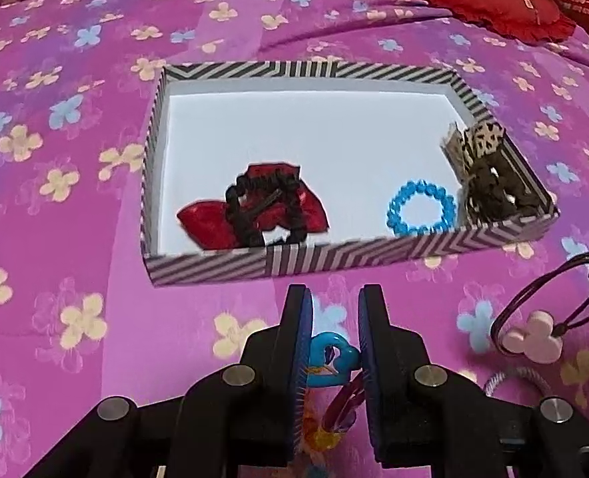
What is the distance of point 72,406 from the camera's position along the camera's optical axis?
210mm

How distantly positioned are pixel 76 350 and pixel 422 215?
28.0 centimetres

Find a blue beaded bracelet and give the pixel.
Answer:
(422, 208)

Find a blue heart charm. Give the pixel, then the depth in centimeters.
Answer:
(330, 355), 12.7 centimeters

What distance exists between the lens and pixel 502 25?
0.62 metres

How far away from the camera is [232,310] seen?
0.26m

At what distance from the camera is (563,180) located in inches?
15.00

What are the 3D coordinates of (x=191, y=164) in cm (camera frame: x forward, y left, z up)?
(33.6, 8.8, 6.2)

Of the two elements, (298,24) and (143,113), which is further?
(298,24)

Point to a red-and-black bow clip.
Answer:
[264, 207]

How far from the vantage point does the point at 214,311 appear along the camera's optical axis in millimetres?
262

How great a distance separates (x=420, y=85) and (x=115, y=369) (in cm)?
41.5

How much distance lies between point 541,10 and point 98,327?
35.05 inches

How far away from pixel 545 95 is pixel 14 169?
68.0 centimetres

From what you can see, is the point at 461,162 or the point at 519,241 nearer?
the point at 519,241

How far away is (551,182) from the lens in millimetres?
377

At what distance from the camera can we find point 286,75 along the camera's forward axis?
15.65 inches

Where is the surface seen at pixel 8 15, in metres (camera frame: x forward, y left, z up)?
(0.514, 0.524, 0.368)

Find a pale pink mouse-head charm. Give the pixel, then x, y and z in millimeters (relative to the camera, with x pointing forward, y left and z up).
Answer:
(530, 333), at (198, -130, -57)

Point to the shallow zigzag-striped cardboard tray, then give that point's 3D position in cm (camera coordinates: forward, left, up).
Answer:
(217, 261), at (25.0, 4.8, -1.5)

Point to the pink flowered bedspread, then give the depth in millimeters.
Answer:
[4,170], 310 millimeters

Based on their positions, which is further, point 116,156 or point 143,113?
point 143,113

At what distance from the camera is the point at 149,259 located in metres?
0.24
